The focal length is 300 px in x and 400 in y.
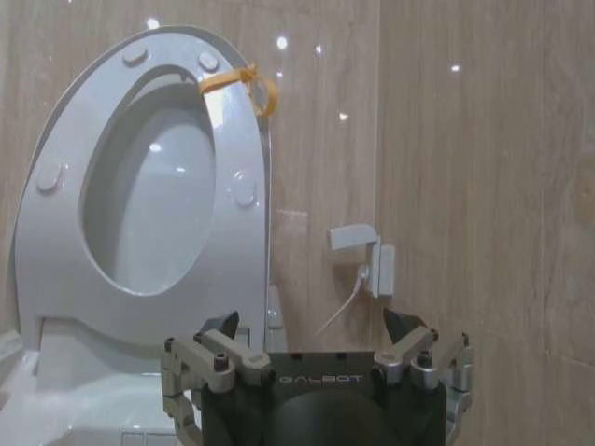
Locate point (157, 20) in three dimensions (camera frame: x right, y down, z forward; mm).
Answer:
(-382, -414, 815)

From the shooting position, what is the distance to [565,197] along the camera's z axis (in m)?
0.252

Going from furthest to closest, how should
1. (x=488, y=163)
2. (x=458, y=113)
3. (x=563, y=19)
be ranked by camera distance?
(x=458, y=113) → (x=488, y=163) → (x=563, y=19)

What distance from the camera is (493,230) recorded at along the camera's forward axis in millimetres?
336

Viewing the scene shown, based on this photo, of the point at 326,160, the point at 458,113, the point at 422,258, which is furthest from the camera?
the point at 326,160

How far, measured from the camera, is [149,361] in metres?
0.456

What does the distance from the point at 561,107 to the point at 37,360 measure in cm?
69.2

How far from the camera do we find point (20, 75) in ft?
2.463

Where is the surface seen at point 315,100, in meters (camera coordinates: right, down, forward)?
(0.047, -0.246, 0.804)

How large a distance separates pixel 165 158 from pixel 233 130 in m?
0.150

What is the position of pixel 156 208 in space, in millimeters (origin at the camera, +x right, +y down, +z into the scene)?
(-249, -19, 528)

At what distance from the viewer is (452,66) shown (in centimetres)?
44.1

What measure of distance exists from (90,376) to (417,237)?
0.549 metres

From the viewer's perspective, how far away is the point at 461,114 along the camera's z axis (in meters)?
0.412

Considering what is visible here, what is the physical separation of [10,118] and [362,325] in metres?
0.935

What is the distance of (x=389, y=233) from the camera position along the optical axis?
0.652 meters

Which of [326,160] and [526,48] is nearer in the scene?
[526,48]

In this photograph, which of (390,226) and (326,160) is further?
(326,160)

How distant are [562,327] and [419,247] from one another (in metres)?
0.264

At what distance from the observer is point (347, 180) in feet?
2.516

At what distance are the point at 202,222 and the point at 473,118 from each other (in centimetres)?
43.2

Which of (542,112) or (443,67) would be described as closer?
(542,112)

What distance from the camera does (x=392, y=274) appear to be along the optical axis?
24.31 inches
